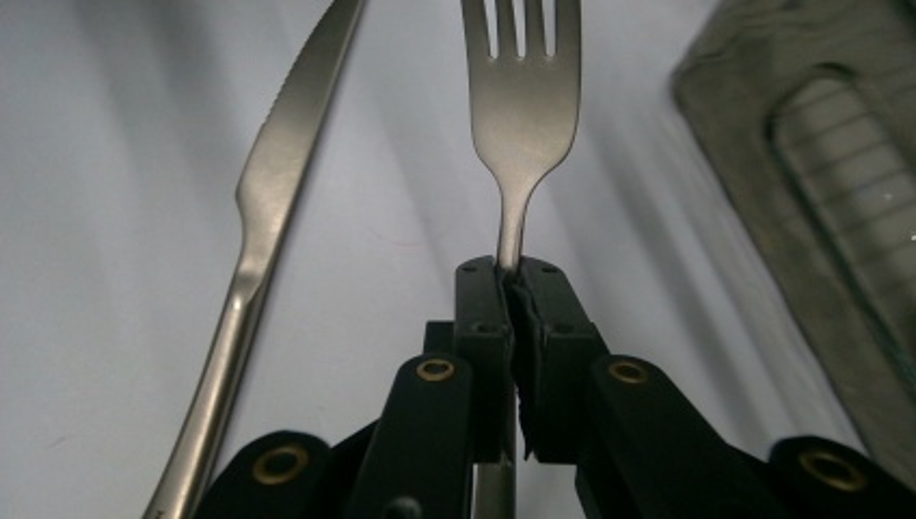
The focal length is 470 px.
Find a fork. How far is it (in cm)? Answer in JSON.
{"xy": [519, 98], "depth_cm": 9.4}
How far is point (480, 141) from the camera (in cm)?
9.5
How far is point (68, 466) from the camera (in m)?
0.150
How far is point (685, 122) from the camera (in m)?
0.154
